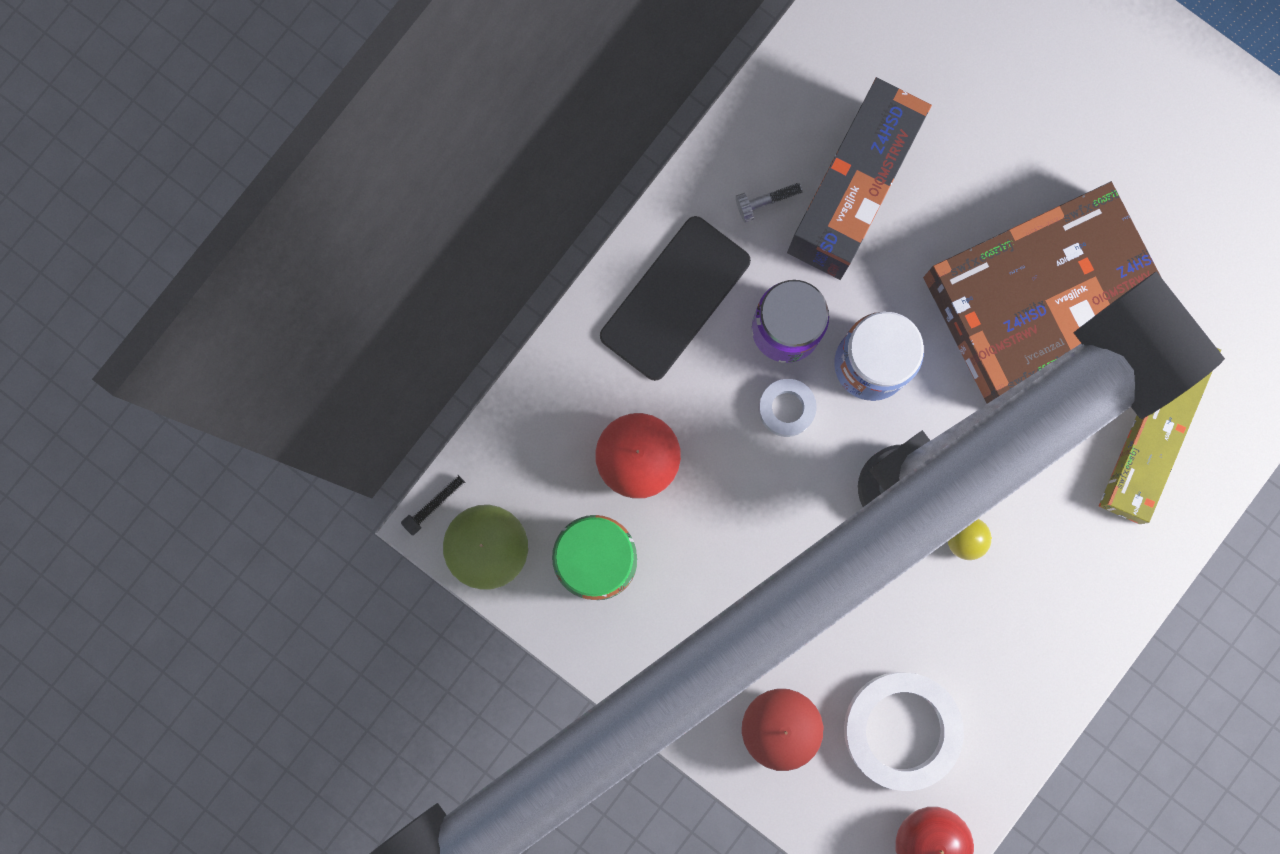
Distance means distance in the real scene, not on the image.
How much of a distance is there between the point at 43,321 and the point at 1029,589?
59.57 inches

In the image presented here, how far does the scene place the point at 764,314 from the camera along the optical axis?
162.1cm

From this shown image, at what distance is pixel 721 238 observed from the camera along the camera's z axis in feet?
5.63

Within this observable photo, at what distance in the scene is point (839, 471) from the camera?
5.580 ft

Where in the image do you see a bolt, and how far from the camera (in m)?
(424,513), 1.682 m

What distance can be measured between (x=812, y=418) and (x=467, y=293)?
575 mm

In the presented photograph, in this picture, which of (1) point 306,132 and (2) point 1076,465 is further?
(2) point 1076,465

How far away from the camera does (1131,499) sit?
166.2cm

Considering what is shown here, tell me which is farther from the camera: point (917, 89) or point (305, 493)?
point (305, 493)

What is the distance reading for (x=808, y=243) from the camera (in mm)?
1642

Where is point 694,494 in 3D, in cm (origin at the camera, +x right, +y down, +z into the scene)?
(5.4, 6.7, 169.9)

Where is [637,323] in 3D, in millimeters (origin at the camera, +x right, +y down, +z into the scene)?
(-2, -103, 1708)

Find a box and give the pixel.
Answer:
(1038, 286)

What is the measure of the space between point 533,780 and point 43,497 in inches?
62.47

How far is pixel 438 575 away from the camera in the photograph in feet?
5.55

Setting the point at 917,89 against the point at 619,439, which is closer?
the point at 619,439

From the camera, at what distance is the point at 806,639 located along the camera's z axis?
107.3 centimetres

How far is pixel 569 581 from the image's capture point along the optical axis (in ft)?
5.07

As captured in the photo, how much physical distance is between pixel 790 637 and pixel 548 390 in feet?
2.27
